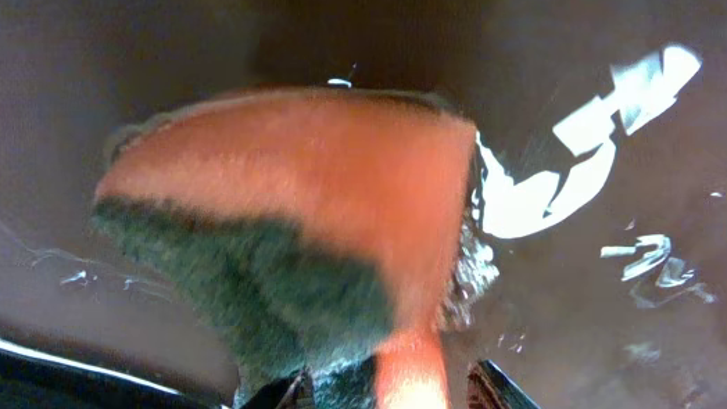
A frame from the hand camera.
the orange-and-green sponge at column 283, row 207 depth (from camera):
7.6 centimetres
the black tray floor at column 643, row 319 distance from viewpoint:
10.4 centimetres
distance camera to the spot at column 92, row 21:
7.1 centimetres
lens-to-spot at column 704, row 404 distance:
12.1 centimetres
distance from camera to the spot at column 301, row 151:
7.5 centimetres
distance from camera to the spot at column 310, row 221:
7.6 centimetres
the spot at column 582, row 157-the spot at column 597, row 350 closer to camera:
the spot at column 582, row 157
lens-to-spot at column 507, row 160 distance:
8.2 centimetres
